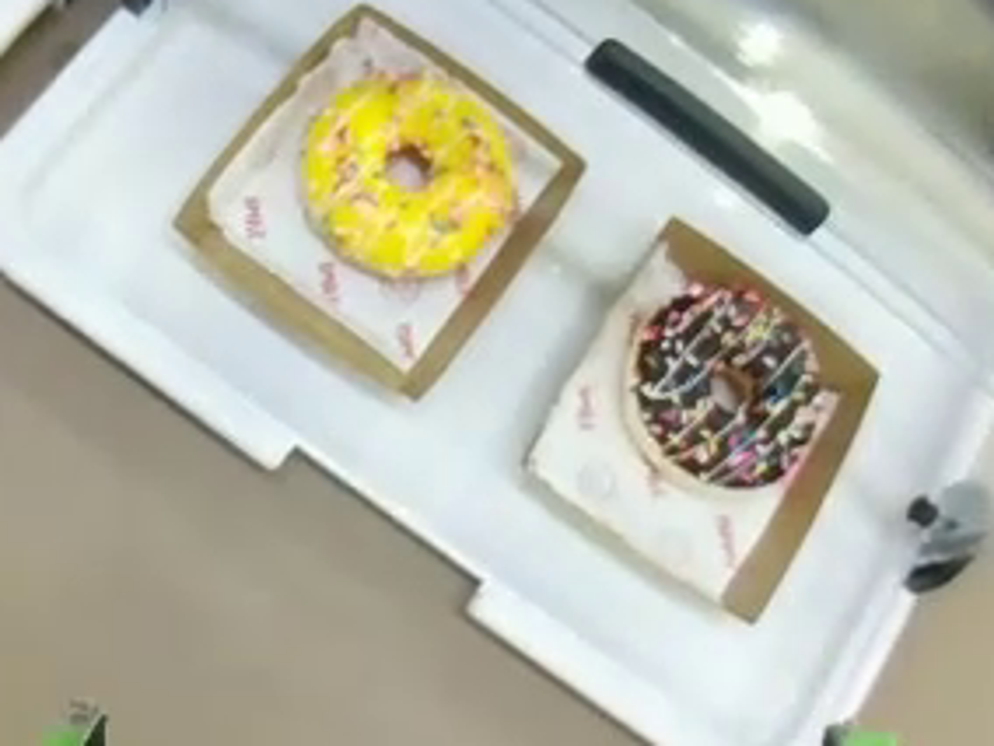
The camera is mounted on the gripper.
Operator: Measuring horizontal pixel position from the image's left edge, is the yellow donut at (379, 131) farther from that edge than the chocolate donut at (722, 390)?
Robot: no
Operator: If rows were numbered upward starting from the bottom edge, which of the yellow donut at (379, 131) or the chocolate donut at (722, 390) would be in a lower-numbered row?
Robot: the chocolate donut
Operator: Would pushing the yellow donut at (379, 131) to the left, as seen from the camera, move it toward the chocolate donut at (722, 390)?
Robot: no
